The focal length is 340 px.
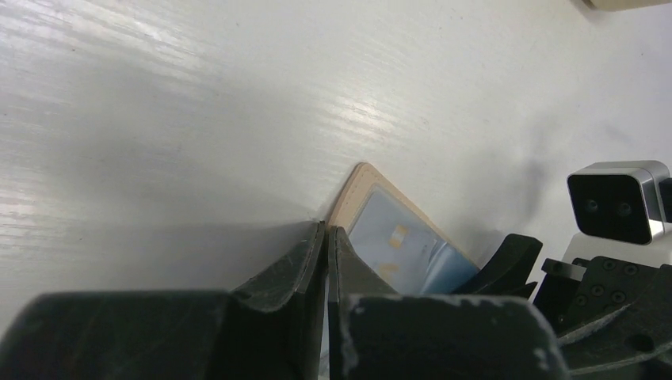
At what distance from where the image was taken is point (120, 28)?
0.10m

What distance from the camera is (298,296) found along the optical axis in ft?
0.24

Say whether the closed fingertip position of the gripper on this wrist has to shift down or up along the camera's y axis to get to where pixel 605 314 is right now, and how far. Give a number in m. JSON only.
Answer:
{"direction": "down", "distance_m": 0.036}

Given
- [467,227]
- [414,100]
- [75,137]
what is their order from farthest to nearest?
[467,227] → [414,100] → [75,137]

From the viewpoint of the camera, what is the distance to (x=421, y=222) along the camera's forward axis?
18.7 centimetres

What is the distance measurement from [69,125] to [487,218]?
8.75 inches

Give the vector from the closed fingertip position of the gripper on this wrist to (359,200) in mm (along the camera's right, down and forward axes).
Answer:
(13, -13, 11)

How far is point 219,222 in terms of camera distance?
4.99 inches

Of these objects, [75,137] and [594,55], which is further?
[594,55]

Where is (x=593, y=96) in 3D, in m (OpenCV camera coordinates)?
(0.203, -0.079, 0.273)

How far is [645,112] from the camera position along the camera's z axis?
1.143ft

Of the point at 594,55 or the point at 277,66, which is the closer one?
the point at 277,66

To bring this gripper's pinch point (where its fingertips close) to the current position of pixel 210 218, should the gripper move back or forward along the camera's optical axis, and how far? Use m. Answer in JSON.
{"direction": "back", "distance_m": 0.025}

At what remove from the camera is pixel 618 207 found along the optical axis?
0.627 feet

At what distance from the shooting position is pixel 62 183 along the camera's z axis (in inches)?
3.87

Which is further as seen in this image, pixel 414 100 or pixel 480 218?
pixel 480 218

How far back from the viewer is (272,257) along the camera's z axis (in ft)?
0.47

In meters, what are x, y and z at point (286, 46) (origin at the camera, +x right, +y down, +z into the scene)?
(-0.020, -0.054, 0.125)

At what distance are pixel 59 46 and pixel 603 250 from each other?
266 millimetres

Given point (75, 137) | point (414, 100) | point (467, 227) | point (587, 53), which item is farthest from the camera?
point (587, 53)

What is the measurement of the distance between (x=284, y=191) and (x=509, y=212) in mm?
177

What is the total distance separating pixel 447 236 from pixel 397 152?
0.07 m

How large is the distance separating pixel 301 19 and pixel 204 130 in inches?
2.13

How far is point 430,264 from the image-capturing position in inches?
7.86

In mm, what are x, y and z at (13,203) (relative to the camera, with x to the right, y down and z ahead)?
(-90, 3, 93)

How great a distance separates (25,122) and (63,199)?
23mm

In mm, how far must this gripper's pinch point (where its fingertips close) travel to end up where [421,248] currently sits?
68
